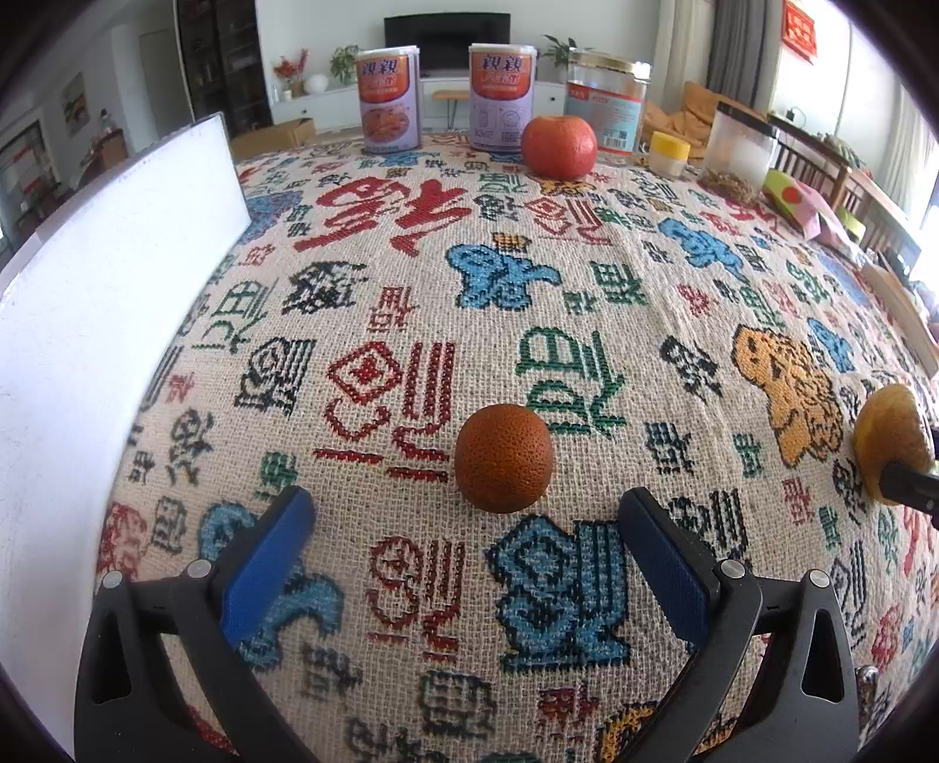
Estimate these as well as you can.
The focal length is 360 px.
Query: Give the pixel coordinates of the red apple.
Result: <558, 147>
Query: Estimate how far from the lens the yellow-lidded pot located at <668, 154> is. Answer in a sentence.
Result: In this image, the depth of the yellow-lidded pot located at <668, 154> is roughly 28.8 cm.
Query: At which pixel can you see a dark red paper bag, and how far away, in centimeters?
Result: I don't see a dark red paper bag.
